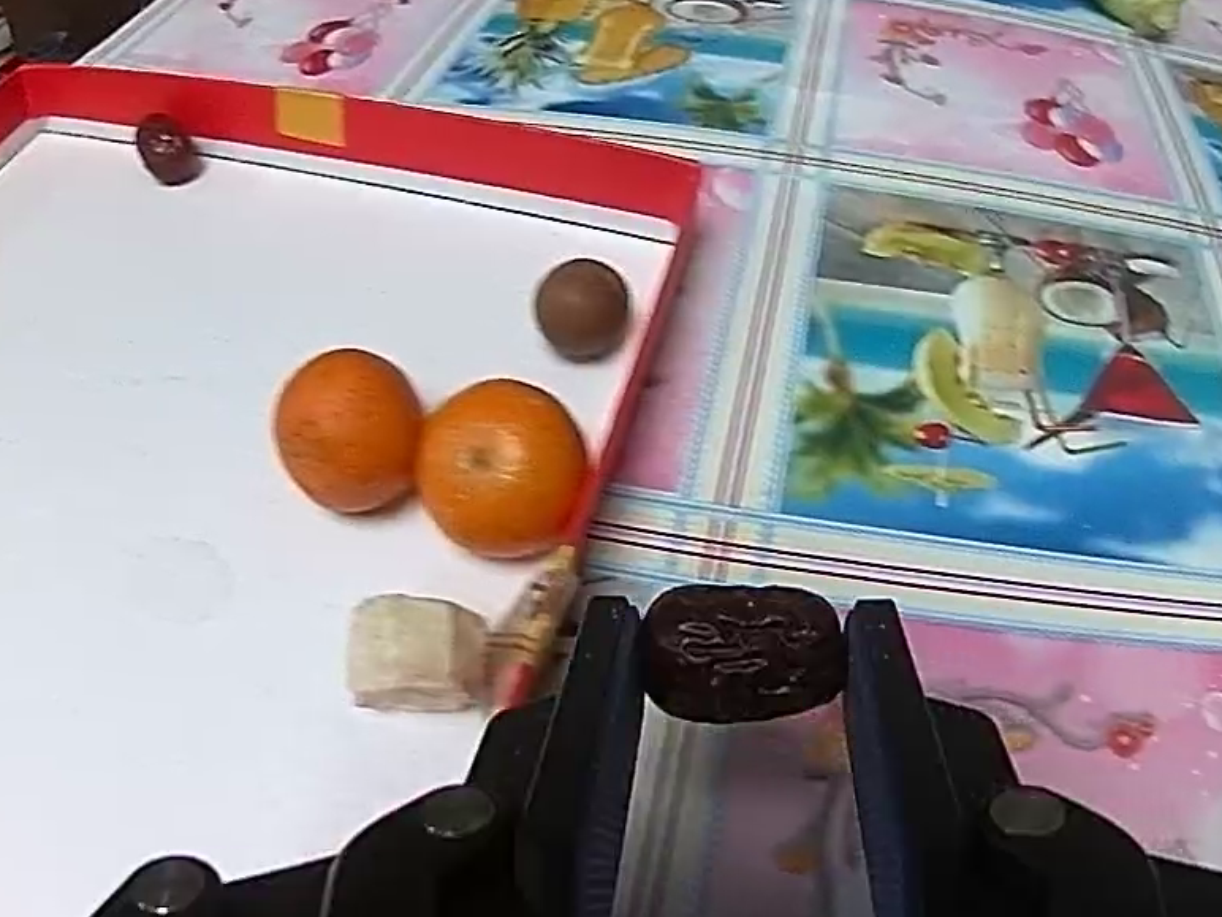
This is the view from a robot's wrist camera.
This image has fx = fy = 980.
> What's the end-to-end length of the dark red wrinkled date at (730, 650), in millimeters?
About 23mm.
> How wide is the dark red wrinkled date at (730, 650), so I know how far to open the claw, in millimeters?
About 16mm.
